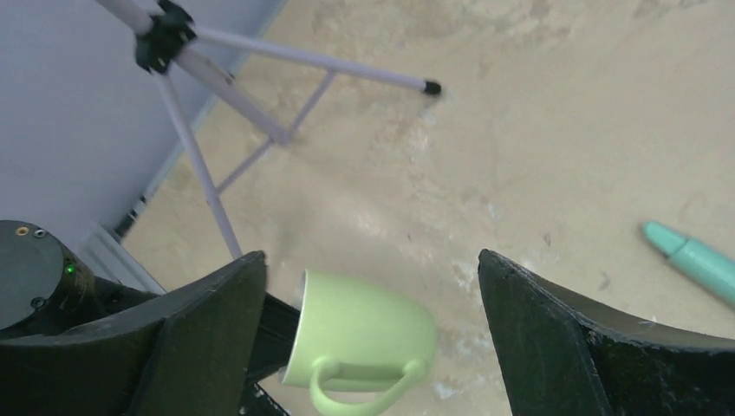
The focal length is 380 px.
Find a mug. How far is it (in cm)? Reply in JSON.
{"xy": [369, 328], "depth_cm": 24.9}
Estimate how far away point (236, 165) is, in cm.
58.8
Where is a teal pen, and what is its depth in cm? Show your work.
Position in the image: (694, 257)
Opposite edges: (683, 273), (704, 243)
Size in the image = sqrt((704 - 683)^2 + (273 - 243)^2) = 37 px
Real size: about 3.3 cm
Depth = focal length * real size / size in the image = 380 * 3.3 / 37 = 33.9 cm
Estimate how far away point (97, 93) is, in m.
0.55
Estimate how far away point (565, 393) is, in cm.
8.1
